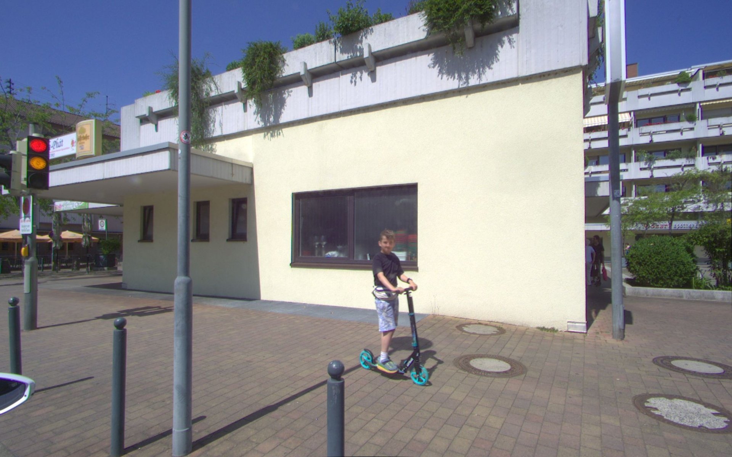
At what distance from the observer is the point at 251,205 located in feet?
29.1

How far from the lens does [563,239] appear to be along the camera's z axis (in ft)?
18.9

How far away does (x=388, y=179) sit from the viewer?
7148mm

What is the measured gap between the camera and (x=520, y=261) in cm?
606

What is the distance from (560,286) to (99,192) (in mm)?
11723

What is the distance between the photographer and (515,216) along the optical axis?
6.11 metres

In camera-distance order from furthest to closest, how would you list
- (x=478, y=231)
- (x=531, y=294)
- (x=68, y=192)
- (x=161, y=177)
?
1. (x=68, y=192)
2. (x=161, y=177)
3. (x=478, y=231)
4. (x=531, y=294)

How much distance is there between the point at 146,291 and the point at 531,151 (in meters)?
10.1

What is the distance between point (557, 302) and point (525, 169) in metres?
2.06

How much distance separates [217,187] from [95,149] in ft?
8.57

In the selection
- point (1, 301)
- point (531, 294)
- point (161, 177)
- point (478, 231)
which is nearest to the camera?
point (531, 294)

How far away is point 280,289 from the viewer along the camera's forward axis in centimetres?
836

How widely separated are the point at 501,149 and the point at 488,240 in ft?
4.81

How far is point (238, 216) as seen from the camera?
9286mm

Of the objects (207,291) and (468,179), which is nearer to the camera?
(468,179)

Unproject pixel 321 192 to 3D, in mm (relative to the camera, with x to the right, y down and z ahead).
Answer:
(-964, -880, 7984)

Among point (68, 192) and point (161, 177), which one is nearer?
point (161, 177)

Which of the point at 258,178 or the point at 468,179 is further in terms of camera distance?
the point at 258,178

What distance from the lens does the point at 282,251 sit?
8.38 m

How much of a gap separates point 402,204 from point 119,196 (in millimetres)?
9335

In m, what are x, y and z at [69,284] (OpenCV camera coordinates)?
(-9.61, 1.52, 12.12)

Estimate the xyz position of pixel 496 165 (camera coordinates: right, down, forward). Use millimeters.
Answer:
(2176, -1124, 6251)

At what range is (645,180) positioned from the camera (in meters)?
30.8
